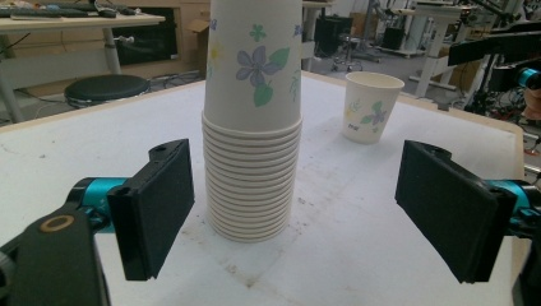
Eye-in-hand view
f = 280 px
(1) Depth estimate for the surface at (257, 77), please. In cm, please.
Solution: 15.9 centimetres
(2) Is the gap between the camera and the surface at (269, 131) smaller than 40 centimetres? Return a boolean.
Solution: True
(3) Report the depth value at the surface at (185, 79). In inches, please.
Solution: 103.7 inches
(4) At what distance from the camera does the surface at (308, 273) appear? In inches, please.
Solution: 7.7 inches
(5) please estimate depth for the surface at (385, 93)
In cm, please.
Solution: 33.1 centimetres
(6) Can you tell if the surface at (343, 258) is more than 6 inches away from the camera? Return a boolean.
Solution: True
